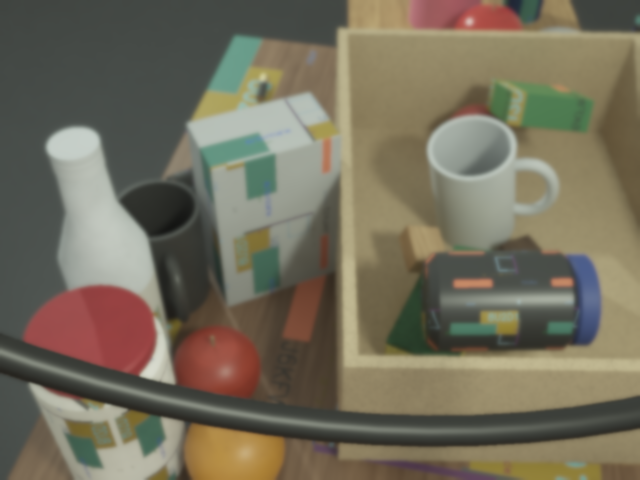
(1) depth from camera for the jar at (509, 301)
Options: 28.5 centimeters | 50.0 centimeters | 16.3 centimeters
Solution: 50.0 centimeters
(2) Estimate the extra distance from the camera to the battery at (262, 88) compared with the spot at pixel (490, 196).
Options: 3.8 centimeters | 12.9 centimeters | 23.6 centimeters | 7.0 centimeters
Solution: 23.6 centimeters
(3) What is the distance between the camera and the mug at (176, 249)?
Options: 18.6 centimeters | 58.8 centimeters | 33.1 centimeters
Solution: 58.8 centimeters
